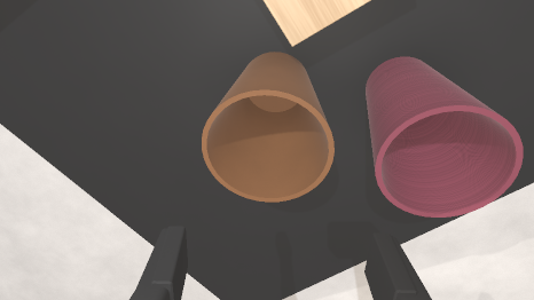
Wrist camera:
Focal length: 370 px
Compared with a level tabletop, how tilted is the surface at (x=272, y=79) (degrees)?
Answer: 83 degrees
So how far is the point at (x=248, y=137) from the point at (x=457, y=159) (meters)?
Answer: 0.130 metres
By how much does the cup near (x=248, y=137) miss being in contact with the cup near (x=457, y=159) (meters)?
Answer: 0.021 metres
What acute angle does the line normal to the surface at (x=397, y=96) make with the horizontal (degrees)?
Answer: 6 degrees
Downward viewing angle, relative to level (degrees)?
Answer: 57 degrees
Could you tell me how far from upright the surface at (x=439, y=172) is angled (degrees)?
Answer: 6 degrees
